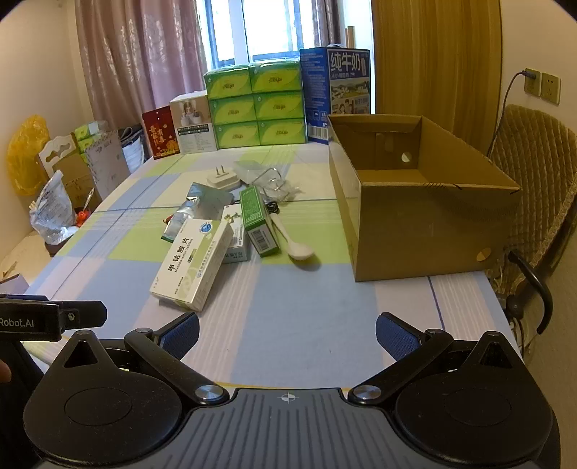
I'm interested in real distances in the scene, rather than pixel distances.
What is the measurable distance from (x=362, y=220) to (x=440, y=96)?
0.78 metres

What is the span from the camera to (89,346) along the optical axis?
0.06m

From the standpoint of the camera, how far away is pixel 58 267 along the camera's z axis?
406 mm

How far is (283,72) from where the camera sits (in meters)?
0.59

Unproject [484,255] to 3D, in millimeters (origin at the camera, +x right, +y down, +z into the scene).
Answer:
(258, 6, 288)

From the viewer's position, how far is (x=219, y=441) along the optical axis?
0.04 meters

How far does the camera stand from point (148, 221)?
49.8 centimetres

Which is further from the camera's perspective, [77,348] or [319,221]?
[319,221]

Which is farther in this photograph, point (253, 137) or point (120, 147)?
point (120, 147)

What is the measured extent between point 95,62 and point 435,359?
7.685 ft

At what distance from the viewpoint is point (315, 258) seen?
368mm

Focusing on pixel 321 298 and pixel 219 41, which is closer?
pixel 321 298

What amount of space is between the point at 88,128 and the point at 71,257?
124.1 centimetres

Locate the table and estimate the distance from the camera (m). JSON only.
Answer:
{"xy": [289, 306], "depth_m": 0.306}

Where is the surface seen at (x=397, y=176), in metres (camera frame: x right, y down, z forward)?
(0.237, -0.161, 0.535)

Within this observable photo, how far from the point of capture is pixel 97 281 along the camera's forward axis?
36.6 cm

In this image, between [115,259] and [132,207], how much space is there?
0.20m

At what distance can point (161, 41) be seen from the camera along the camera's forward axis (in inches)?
46.88
